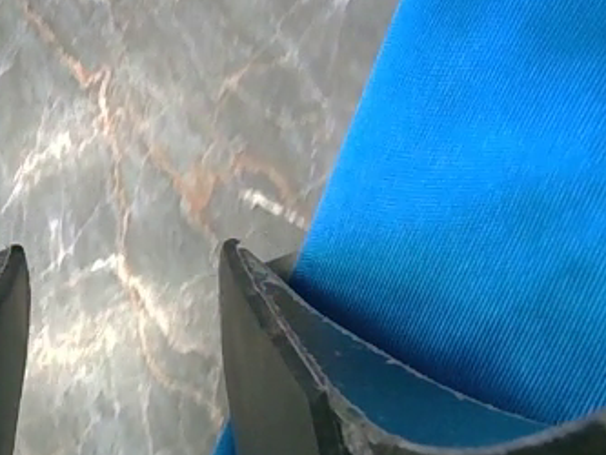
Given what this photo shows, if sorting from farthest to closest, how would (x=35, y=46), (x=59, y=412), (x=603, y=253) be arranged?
(x=35, y=46)
(x=59, y=412)
(x=603, y=253)

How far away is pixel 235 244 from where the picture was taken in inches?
5.99

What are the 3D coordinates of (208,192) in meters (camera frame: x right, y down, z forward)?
(-0.020, -0.007, 0.164)

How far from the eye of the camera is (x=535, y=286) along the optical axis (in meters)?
0.121

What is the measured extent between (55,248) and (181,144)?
0.047m

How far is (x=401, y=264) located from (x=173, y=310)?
0.180 feet

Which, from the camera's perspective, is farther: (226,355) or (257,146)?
(257,146)

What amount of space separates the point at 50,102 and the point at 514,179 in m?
0.126

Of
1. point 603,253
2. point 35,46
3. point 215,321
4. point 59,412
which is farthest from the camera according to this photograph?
point 35,46

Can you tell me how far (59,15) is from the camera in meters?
0.203

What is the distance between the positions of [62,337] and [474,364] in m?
0.101

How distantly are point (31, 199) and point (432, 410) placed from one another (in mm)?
147

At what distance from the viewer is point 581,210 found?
119mm

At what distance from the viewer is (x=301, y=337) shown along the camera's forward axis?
101mm

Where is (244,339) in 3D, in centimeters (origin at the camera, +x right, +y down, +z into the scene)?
(-0.9, 1.5, 11.1)

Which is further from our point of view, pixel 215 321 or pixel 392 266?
pixel 215 321

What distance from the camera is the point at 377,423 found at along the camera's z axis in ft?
0.241

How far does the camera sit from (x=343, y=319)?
13.6cm

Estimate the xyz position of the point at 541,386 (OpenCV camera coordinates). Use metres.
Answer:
(0.032, 0.022, 0.120)

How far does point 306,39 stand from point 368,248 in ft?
0.150

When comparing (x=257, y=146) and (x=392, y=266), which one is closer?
(x=392, y=266)

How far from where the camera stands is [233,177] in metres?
0.160

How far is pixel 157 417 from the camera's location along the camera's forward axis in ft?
0.536
